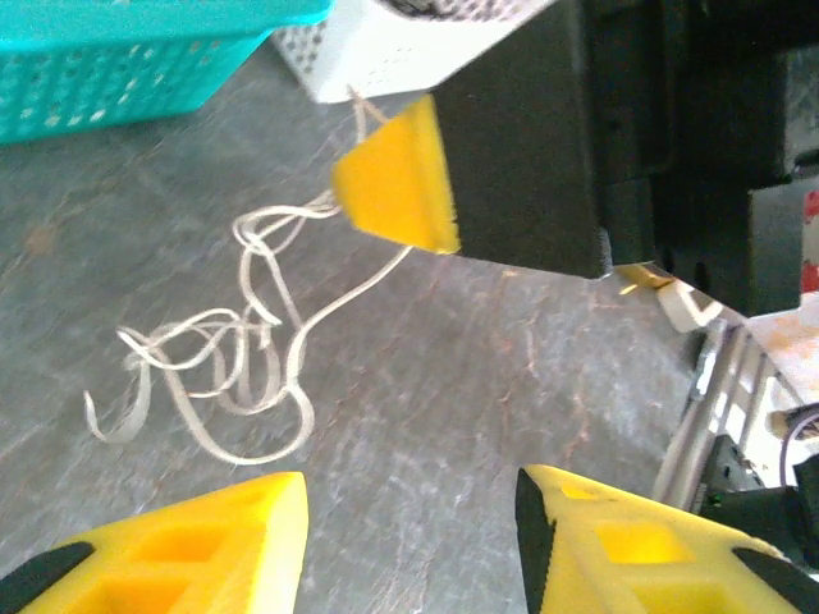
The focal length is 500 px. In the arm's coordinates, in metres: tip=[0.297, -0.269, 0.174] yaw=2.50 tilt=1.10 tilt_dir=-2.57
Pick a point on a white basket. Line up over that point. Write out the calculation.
White basket: at (374, 50)
Going straight down, the gripper lands at: (194, 555)
Offset right in the image ≈ 0.029 m
Offset up in the image ≈ 0.269 m
Image right, in the arm's axes = (cos(yaw), sin(yaw)) = (cos(2.50), sin(2.50)) = (-0.801, 0.598)
Image up, in the arm's axes = (-sin(yaw), cos(yaw)) = (-0.598, -0.801)
Move = offset right × image right + offset up × image up = 0.029 × (-0.801, 0.598) + 0.269 × (-0.598, -0.801) = (-0.184, -0.198) m
New position = tip + move = (0.297, -0.269) + (-0.184, -0.198) = (0.113, -0.467) m
Length of the move = √((-0.184)² + (-0.198)²) = 0.270 m
Lined up before the move (within 0.02 m)? 0.270 ≥ 0.02, so no
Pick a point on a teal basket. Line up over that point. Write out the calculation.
Teal basket: at (86, 64)
Going straight down, the gripper lands at: (194, 555)
Offset right in the image ≈ -0.094 m
Offset up in the image ≈ 0.166 m
Image right, in the arm's axes = (cos(yaw), sin(yaw)) = (cos(2.50), sin(2.50)) = (-0.801, 0.598)
Image up, in the arm's axes = (-sin(yaw), cos(yaw)) = (-0.598, -0.801)
Move = offset right × image right + offset up × image up = -0.094 × (-0.801, 0.598) + 0.166 × (-0.598, -0.801) = (-0.024, -0.189) m
New position = tip + move = (0.297, -0.269) + (-0.024, -0.189) = (0.273, -0.458) m
Length of the move = √((-0.024)² + (-0.189)²) = 0.191 m
Lined up before the move (within 0.02 m)? 0.191 ≥ 0.02, so no
